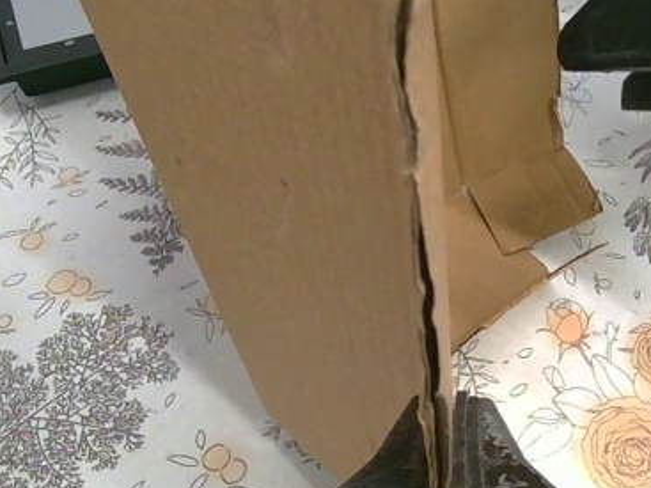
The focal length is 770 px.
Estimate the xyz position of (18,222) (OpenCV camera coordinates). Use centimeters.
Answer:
(-11.9, -0.7, 33.0)

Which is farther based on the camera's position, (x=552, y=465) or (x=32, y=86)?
(x=32, y=86)

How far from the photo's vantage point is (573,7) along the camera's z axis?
0.379 meters

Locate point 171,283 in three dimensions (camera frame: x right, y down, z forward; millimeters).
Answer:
(-57, 16, 308)

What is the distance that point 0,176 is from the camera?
344 mm

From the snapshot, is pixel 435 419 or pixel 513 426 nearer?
pixel 435 419

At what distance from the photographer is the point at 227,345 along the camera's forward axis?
0.290 m

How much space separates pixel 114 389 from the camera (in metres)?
0.285

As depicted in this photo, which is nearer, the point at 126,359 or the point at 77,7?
the point at 126,359

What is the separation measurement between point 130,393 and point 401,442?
7.62 inches

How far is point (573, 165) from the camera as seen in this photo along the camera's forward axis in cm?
31.1

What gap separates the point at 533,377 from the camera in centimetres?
27.1

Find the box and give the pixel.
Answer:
[281,151]

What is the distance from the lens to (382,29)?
0.299 ft

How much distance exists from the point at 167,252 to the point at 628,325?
0.183 meters

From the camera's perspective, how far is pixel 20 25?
0.362m

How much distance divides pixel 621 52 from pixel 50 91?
252 millimetres

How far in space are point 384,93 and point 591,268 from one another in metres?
0.222
